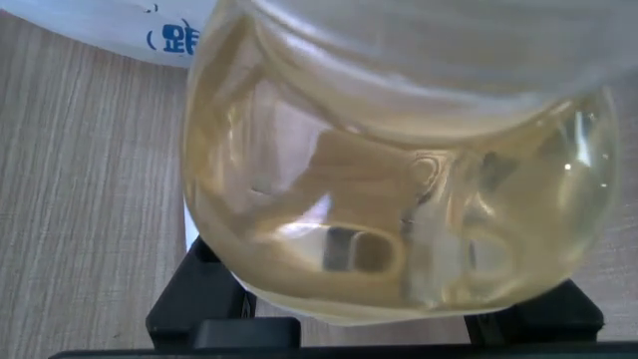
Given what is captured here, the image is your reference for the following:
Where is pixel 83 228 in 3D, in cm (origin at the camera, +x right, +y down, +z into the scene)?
(-14.1, 3.0, 19.2)

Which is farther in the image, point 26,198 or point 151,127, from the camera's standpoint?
point 151,127

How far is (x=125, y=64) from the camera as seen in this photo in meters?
0.238

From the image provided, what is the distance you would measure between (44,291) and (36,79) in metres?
0.132

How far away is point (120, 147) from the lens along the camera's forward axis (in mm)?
217

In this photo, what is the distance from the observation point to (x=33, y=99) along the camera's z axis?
0.200 m

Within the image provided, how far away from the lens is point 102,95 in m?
0.222

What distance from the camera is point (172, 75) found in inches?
10.04

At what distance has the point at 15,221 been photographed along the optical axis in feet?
0.582

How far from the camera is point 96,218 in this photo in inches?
7.77

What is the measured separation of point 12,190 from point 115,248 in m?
0.062

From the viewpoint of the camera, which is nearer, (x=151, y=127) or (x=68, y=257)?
(x=68, y=257)

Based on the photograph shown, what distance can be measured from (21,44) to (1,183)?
9.5 centimetres

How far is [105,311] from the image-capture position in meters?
0.186

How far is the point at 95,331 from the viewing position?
0.181 m

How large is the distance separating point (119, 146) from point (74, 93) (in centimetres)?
4.5

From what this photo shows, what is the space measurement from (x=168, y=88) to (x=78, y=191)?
0.099 m

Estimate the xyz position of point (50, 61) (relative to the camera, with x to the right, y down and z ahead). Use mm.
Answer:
(-177, -78, 213)

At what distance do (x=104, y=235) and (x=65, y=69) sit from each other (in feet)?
0.383

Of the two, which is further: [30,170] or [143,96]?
[143,96]

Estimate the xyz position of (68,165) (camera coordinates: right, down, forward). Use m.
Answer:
(-0.154, -0.008, 0.199)
